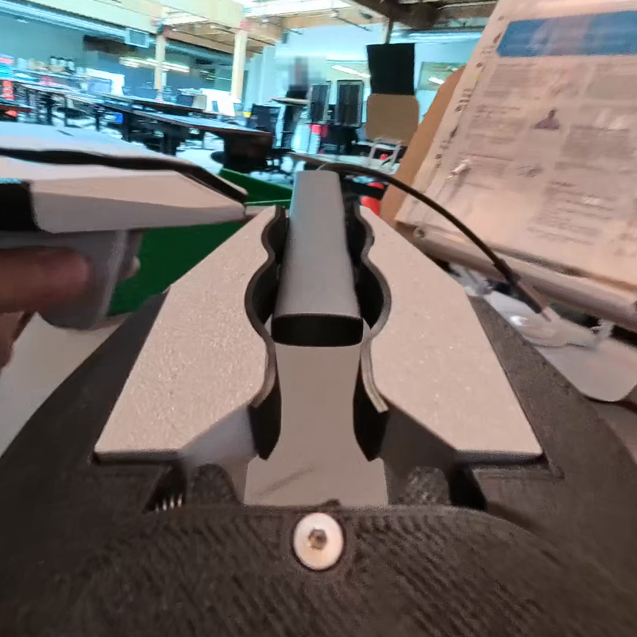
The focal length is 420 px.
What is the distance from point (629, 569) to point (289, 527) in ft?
0.14

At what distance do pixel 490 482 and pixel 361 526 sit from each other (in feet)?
0.07

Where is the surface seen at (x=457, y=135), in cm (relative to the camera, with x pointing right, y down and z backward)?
(15.4, -20.6, -43.8)

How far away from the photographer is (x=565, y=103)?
0.38m

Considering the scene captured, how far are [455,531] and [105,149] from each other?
167 millimetres

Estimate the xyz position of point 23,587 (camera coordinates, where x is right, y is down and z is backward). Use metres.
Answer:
(-0.034, 0.030, -0.055)

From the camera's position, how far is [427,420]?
0.07 metres

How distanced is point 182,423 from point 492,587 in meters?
0.05

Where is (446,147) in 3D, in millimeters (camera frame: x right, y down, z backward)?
(143, -194, -443)

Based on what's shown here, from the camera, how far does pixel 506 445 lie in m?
0.07

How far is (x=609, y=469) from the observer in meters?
0.07

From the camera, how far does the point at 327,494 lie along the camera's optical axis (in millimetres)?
257

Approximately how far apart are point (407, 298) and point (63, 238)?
114mm

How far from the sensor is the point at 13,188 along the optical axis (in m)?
0.11

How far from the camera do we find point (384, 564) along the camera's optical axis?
53 mm

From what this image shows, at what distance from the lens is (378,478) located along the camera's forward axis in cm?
27.3

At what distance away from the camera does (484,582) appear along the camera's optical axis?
0.171ft

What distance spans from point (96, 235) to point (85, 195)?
0.060 ft
